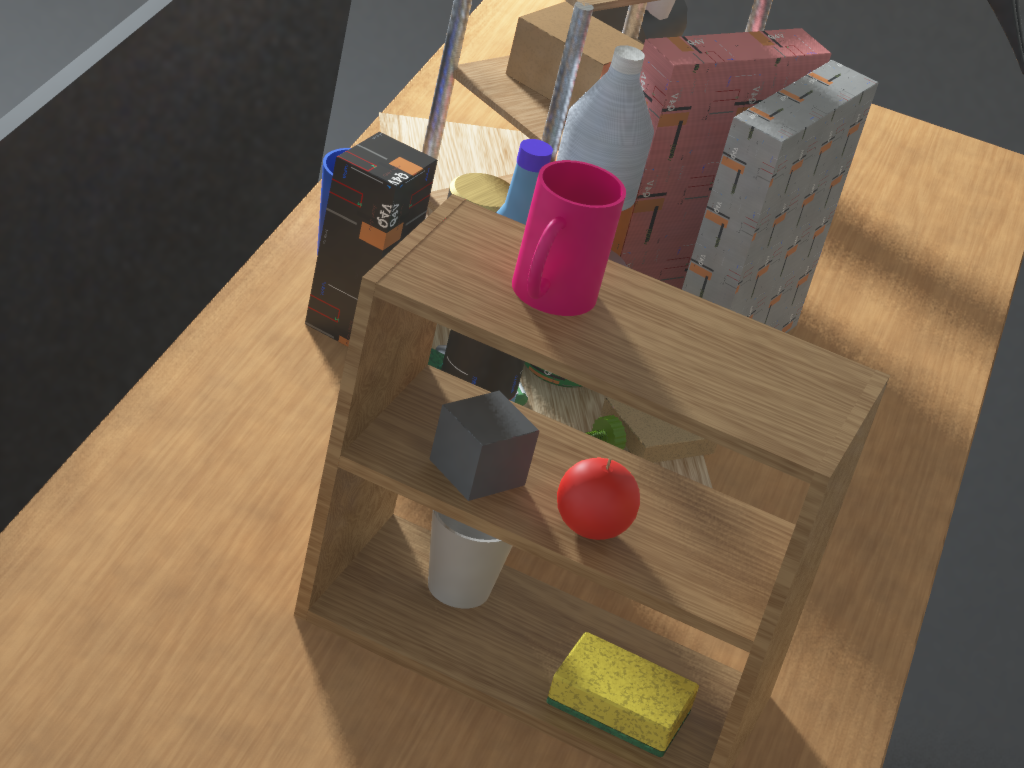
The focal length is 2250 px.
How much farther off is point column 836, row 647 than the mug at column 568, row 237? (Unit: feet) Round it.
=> The camera's distance to point column 836, row 647 is greater than its distance to the mug at column 568, row 237 by 1 foot.
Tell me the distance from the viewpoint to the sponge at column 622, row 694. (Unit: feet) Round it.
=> The range from the camera to the sponge at column 622, row 694 is 6 feet.
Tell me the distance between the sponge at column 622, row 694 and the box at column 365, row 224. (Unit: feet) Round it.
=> Measured point to point, the sponge at column 622, row 694 and the box at column 365, row 224 are 2 feet apart.
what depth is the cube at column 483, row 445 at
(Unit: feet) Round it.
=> In this image, the depth of the cube at column 483, row 445 is roughly 6 feet.
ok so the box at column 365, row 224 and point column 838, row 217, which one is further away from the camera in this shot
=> Ranking the box at column 365, row 224 and point column 838, row 217 by depth, the farther comes out as point column 838, row 217.
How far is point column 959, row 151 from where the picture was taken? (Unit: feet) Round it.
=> In this image, the depth of point column 959, row 151 is roughly 9 feet.
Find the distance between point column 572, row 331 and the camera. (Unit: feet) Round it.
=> In this image, the depth of point column 572, row 331 is roughly 6 feet.
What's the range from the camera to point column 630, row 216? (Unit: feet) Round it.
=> Looking through the camera, point column 630, row 216 is about 7 feet away.
